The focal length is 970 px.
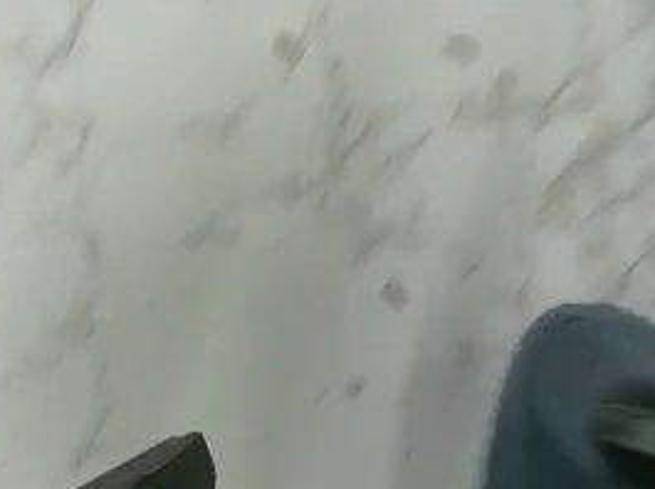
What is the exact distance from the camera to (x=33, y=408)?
10.88 inches

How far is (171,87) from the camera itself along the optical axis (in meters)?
0.307

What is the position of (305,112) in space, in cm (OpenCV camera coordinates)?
(-0.6, -4.2, 32.0)

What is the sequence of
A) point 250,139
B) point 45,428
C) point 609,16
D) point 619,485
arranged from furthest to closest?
point 609,16, point 250,139, point 45,428, point 619,485

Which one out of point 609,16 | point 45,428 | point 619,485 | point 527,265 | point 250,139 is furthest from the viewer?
point 609,16

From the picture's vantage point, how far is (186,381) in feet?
0.955

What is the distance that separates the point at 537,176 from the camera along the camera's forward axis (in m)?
0.344

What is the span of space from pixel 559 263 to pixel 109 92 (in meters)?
0.158

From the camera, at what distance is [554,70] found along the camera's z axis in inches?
13.99

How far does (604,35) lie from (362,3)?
98mm

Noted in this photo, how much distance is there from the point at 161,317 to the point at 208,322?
0.013 metres

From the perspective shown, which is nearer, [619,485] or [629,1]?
[619,485]

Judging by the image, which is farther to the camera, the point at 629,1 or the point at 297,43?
the point at 629,1

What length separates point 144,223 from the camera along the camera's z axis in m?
0.297

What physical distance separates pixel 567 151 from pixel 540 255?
42 millimetres

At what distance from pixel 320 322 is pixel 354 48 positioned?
0.093 m

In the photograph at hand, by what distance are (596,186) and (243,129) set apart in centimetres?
13.1

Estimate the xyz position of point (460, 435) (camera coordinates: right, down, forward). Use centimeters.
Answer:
(4.4, 6.3, 31.5)

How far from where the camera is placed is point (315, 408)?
301mm

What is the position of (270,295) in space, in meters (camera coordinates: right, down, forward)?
(-0.017, 0.016, 0.304)

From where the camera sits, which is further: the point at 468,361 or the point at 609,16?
the point at 609,16

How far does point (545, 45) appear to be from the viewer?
14.00 inches

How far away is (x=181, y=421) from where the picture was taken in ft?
0.945
